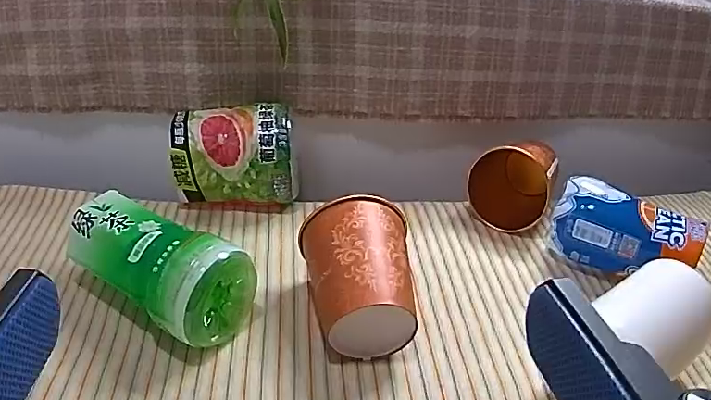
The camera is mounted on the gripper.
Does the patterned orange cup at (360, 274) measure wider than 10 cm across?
no

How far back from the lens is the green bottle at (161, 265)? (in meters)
About 0.300 m from the camera.

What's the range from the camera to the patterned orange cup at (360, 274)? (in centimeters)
About 30.3 cm from the camera.

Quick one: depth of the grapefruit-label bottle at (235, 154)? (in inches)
I'd say 16.9 in.

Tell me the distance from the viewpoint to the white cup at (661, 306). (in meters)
Close to 0.244 m.

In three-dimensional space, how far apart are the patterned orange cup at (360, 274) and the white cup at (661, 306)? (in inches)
About 6.7 in, straight-line.

